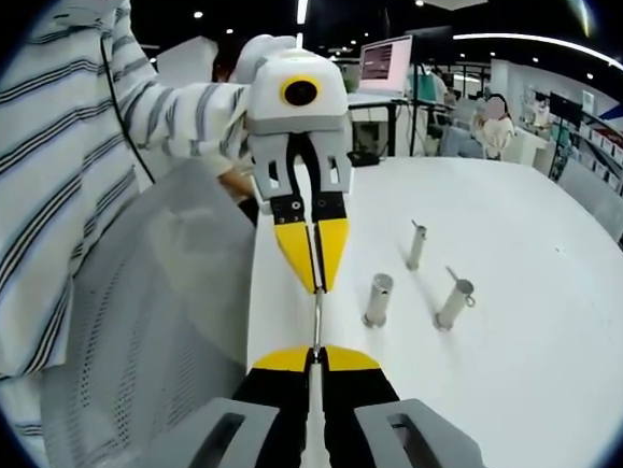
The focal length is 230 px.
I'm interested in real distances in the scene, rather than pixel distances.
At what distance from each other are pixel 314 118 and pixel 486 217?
411 mm

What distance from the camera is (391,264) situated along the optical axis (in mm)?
296

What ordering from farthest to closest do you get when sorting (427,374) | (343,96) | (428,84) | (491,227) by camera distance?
(428,84) → (491,227) → (427,374) → (343,96)

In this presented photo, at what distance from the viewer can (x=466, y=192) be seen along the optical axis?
17.81 inches

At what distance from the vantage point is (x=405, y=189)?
466 millimetres

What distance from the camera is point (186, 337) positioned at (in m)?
0.201

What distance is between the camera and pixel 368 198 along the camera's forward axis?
444 mm

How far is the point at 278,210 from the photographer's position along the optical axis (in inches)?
6.01

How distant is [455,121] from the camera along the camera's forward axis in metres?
2.180

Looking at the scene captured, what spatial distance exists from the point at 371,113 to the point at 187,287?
213.0 cm

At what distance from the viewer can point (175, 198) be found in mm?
268

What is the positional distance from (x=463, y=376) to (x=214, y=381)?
0.858 feet

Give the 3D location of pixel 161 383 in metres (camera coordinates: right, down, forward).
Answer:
(-0.140, 0.136, 0.144)

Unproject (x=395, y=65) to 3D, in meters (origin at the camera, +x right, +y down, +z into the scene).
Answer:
(0.283, -0.581, 0.583)

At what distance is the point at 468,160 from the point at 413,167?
28.9 centimetres

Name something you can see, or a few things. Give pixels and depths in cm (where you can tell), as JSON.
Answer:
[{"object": "mesh chair", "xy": [158, 338]}, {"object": "ringed pin", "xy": [455, 303], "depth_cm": 18.1}]

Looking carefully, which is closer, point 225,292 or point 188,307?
point 188,307

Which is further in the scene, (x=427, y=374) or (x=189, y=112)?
(x=189, y=112)
